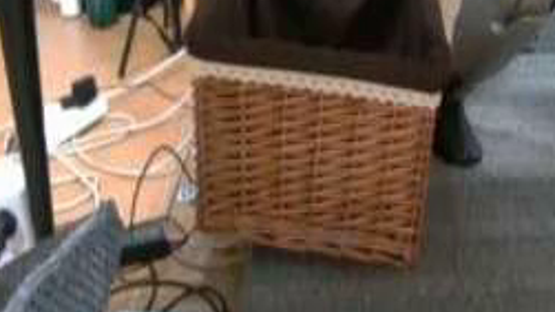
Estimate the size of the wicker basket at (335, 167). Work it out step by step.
True size ≈ 29.2 cm
Edges: (195, 151), (428, 179)
Size in the image = sqrt((428 - 195)^2 + (179 - 151)^2) = 235 px
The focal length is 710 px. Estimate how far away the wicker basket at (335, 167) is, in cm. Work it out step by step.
Depth = focal length * true size / size in the image = 710 * 29.2 / 235 = 88.2 cm
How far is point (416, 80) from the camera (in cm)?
84.9
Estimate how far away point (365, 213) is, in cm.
91.0
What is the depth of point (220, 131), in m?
0.874
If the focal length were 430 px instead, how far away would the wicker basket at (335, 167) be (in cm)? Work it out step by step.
Depth = focal length * true size / size in the image = 430 * 29.2 / 235 = 53.4 cm
